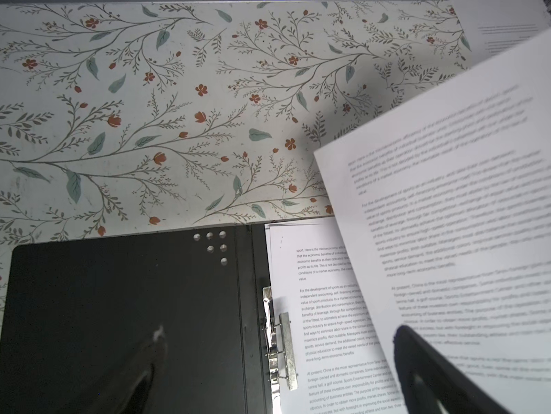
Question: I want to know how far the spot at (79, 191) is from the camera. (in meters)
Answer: 0.276 meters

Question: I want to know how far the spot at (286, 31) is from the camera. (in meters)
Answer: 0.368 meters

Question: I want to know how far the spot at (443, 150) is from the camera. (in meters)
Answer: 0.196 meters

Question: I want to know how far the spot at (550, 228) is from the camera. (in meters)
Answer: 0.166 meters

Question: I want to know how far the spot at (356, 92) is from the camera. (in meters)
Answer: 0.360 meters

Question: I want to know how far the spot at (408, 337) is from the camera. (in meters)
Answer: 0.085 meters

